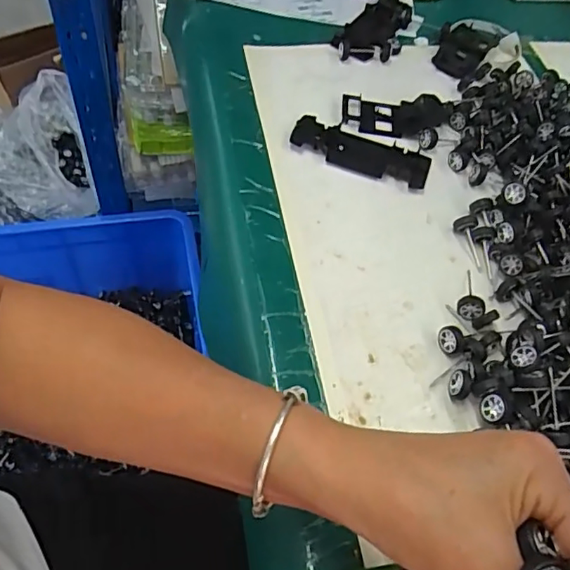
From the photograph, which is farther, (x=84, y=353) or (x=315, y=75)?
(x=315, y=75)

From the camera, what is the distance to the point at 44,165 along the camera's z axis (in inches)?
43.12

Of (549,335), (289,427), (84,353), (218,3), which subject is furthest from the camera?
(218,3)

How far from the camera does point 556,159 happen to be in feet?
1.574

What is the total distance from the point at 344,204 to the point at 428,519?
11.74 inches

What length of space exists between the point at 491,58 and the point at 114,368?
523 mm

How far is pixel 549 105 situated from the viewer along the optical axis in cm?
55.2

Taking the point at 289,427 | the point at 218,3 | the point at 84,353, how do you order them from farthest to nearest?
1. the point at 218,3
2. the point at 84,353
3. the point at 289,427

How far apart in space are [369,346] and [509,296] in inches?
4.79

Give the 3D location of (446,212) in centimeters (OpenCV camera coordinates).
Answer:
(13.9, -6.2, 47.1)

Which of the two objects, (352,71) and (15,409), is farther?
(352,71)

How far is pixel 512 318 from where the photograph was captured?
0.419m

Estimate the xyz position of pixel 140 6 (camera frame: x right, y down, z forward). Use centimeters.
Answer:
(-25.8, -49.9, 99.2)

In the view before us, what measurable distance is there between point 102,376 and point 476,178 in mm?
368

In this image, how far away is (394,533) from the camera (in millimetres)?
215

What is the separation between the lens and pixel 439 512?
21.2 cm

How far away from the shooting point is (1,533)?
1.292 ft

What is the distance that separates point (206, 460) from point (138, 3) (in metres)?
0.950

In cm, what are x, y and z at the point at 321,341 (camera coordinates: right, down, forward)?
(2.6, 4.0, 39.3)

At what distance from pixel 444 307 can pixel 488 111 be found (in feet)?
0.762

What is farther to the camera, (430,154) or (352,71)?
(352,71)

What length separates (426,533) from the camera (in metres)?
0.211

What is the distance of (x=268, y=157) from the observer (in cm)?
48.8
